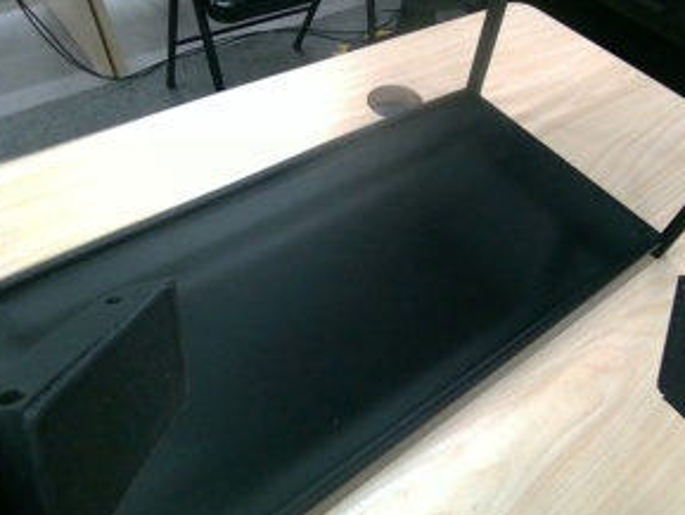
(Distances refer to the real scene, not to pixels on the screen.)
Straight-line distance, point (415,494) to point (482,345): 0.09 m.
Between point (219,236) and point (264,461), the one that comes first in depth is point (264,461).
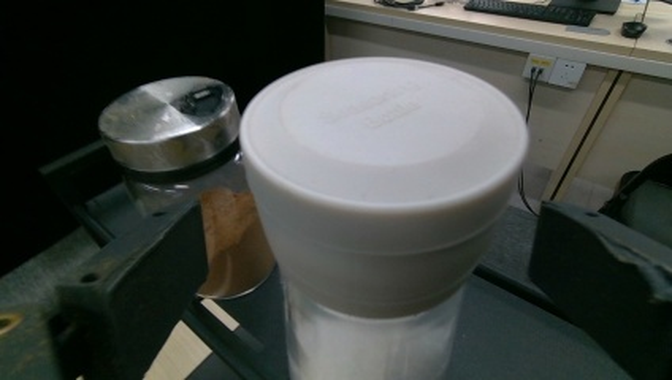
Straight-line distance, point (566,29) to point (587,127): 0.35 m.
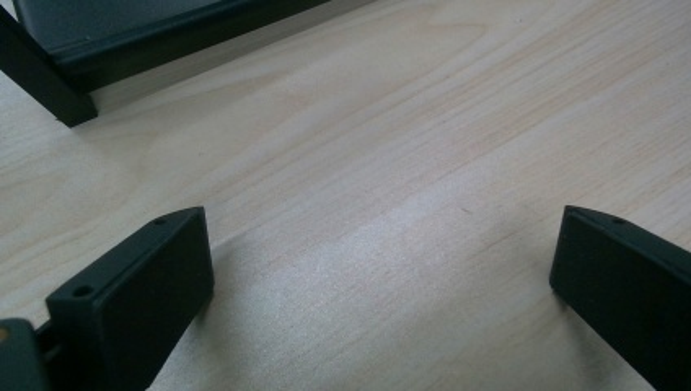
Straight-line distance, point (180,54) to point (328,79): 0.07 m.
